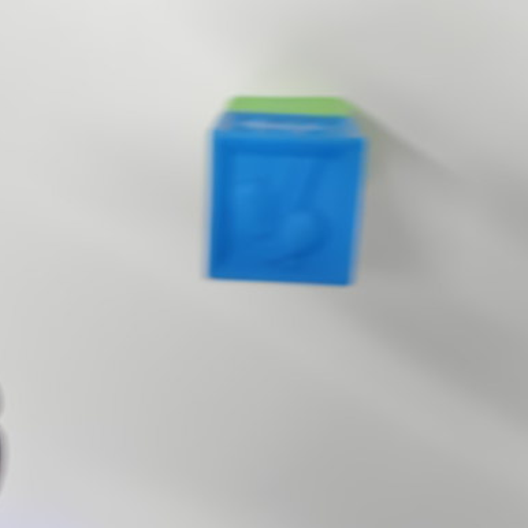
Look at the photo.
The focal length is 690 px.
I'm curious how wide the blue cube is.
52 millimeters
